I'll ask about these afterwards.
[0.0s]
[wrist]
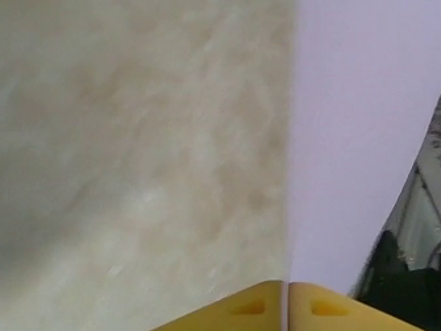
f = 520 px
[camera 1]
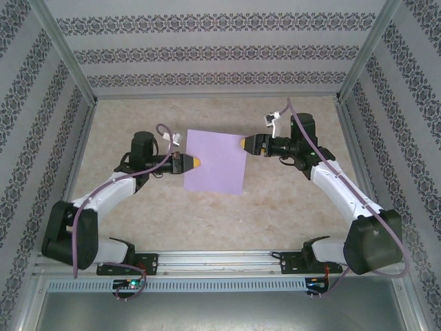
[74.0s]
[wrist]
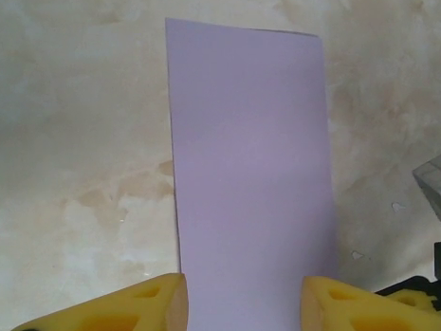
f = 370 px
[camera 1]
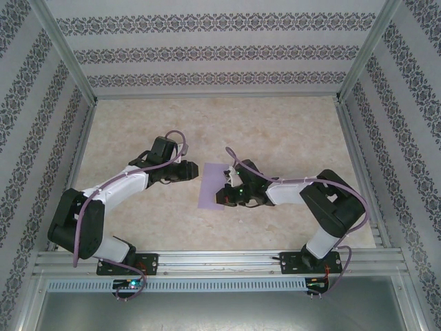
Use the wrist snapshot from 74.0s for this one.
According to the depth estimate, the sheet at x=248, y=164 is 20 cm from the camera.
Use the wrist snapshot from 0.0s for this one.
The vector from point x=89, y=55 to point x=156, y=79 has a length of 5 cm.
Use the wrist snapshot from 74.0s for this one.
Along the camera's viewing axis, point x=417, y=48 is 27 cm out.
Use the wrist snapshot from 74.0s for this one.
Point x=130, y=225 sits 17 cm from the camera.
